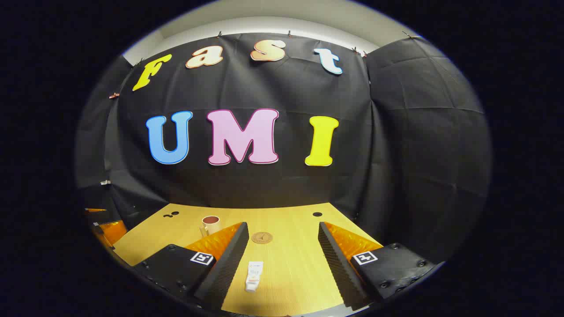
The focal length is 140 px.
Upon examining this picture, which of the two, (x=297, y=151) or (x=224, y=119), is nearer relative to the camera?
(x=224, y=119)

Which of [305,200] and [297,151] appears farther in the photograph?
[305,200]

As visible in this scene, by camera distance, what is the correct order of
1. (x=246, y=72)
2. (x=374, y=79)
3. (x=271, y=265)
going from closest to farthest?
(x=271, y=265) < (x=246, y=72) < (x=374, y=79)

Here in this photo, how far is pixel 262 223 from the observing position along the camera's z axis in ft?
2.149

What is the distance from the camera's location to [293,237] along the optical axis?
21.08 inches

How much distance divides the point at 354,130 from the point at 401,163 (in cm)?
37.4

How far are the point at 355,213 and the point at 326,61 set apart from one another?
119.6 centimetres

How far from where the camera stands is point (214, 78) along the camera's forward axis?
56.8cm

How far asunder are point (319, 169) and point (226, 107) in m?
0.632

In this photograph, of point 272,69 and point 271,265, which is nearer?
point 271,265

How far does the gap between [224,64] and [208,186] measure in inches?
31.10

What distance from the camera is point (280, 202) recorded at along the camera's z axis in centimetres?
81.1

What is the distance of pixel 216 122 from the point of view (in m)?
0.622

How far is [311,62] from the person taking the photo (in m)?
0.657

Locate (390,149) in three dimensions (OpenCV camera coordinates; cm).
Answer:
(66.3, -9.0, 67.8)

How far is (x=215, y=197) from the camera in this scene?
2.419 feet

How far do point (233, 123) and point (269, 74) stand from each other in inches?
14.78

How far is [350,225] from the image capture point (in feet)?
1.868

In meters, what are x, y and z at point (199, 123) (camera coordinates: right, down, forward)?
(-0.421, -0.224, 0.603)

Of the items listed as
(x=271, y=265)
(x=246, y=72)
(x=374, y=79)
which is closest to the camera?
(x=271, y=265)

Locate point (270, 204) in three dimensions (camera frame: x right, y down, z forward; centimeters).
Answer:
(-7.2, 28.8, 80.6)

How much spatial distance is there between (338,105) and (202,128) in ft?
2.545

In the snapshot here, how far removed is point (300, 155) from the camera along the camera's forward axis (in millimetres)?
753
